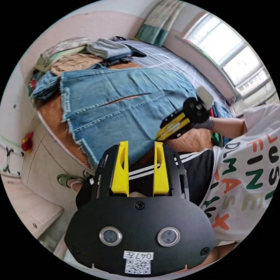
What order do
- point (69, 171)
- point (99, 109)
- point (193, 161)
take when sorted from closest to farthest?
point (193, 161) < point (99, 109) < point (69, 171)

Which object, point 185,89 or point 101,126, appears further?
point 185,89

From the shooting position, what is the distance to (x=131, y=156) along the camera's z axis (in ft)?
1.622

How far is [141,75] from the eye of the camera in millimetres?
707

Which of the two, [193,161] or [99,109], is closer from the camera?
[193,161]

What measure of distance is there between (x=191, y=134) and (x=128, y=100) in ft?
2.244

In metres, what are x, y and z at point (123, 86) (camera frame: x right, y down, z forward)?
(-0.152, -0.475, 0.593)

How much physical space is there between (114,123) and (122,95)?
253 mm

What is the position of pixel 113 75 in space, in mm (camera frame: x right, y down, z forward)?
(-262, -621, 586)

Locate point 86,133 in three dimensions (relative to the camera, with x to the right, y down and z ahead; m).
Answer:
(-0.325, -0.056, 0.423)

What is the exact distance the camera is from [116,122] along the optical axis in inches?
19.84

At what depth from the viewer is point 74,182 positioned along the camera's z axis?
2.786 feet

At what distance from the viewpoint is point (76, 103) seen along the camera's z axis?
427 millimetres

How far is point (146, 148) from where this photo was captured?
1.769 ft

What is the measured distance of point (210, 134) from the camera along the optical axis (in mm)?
915

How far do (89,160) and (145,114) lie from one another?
1.623 feet

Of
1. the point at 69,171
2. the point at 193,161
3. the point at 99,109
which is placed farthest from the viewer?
the point at 69,171

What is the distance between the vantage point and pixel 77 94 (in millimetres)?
438

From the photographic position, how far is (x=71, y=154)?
385mm

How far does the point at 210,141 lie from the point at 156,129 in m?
0.880

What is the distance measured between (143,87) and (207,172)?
805 millimetres

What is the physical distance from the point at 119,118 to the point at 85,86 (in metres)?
0.422
